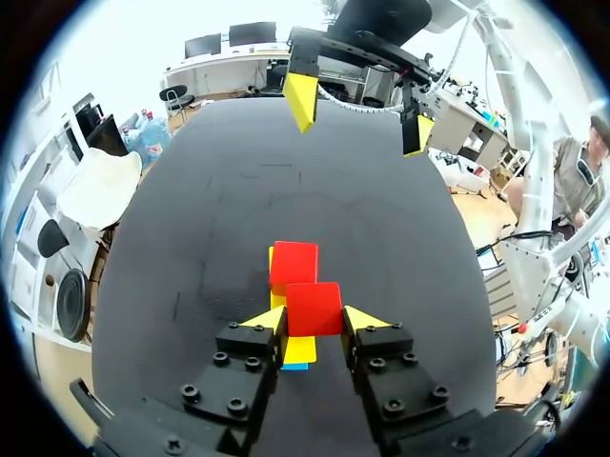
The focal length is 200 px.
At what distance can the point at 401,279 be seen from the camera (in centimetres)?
26.0

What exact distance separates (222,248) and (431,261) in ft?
1.031

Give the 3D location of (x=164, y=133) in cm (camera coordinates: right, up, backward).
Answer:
(-139.5, 92.3, -130.4)

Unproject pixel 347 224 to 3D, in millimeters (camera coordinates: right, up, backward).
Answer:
(50, 13, -300)

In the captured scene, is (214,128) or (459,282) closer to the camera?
(459,282)

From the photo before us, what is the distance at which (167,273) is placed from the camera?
0.220 m

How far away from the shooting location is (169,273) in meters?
0.221

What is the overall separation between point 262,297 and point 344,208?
0.184 m

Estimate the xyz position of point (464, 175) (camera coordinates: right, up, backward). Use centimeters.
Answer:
(149.0, 56.8, -152.3)

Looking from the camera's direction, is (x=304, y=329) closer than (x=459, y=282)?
Yes

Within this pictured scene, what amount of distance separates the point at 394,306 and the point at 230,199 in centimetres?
29.0

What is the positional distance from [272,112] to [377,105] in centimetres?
237.0

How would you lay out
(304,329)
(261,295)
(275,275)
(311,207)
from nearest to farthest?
(304,329) → (275,275) → (261,295) → (311,207)

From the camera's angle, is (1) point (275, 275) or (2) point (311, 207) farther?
(2) point (311, 207)

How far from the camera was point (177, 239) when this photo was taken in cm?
25.0

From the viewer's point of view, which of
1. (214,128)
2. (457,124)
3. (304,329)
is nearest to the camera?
(304,329)

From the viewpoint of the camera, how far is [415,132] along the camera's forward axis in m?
0.136

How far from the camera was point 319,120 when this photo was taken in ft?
1.539

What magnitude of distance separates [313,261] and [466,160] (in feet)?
7.675

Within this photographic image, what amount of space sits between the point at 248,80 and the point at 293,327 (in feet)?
10.695

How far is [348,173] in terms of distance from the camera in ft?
1.191

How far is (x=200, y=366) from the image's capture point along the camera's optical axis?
16.8 centimetres

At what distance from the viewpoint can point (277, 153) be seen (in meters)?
0.373
